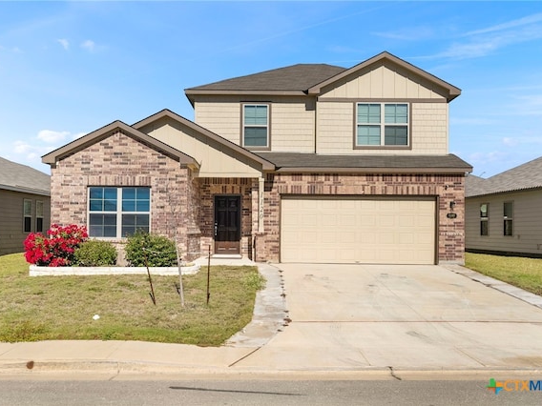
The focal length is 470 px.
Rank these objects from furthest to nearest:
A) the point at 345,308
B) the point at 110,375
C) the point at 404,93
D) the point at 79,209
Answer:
the point at 404,93, the point at 79,209, the point at 345,308, the point at 110,375

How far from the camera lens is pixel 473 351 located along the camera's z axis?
764cm

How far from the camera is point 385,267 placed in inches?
634

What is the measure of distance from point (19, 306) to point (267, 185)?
30.2 feet

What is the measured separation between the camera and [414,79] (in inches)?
706

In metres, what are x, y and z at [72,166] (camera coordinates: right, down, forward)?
(-6.32, -1.17, 14.81)

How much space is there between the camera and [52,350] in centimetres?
703

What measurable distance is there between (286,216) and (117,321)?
9.13m

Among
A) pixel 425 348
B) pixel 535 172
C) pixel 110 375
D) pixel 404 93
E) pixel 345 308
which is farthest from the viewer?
pixel 535 172

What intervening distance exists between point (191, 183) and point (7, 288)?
6.27m

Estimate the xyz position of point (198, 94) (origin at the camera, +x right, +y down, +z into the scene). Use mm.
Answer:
(-2886, -4280, 18497)

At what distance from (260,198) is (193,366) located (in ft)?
33.3

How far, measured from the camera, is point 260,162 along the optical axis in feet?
52.1

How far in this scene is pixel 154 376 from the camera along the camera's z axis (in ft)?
20.7

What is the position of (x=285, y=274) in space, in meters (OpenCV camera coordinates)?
(0.45, 2.20, 14.33)

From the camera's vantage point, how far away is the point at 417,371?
662 cm

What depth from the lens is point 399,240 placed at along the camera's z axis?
16994 millimetres

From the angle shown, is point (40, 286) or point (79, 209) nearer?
point (40, 286)

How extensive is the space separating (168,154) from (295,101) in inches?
236

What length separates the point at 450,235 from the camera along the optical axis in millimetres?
16698

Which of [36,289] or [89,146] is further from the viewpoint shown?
[89,146]

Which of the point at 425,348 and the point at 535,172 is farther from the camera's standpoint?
the point at 535,172

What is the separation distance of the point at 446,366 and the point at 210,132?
11.3 metres
